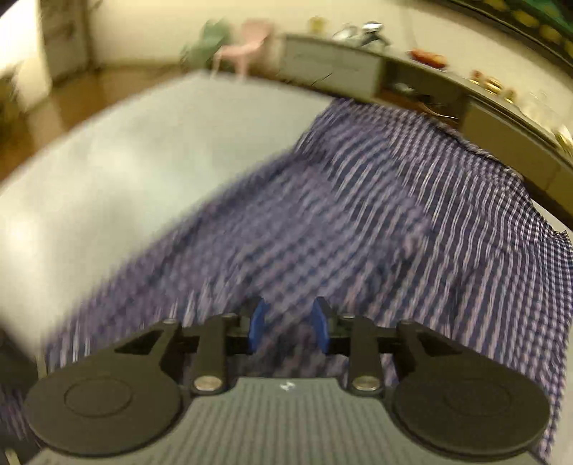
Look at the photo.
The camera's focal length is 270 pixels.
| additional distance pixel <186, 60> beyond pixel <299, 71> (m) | 0.4 |
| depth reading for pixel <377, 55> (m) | 1.0 |
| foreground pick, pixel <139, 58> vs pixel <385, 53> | pixel <385, 53> |
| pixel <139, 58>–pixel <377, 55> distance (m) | 2.9 |
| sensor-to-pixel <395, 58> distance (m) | 1.0 |
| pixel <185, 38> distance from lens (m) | 1.8 |
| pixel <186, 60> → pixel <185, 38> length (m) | 0.5 |
